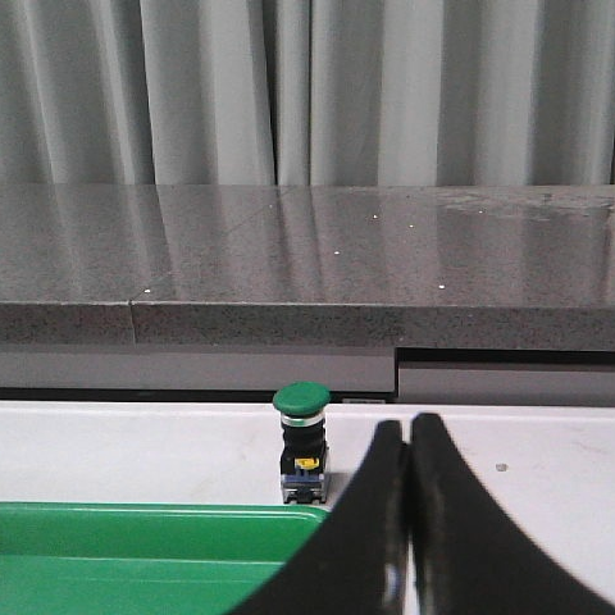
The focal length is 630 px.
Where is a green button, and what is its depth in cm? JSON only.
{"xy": [301, 397], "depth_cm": 42.9}
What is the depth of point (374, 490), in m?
0.09
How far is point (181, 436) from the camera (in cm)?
52.3
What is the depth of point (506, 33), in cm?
106.3
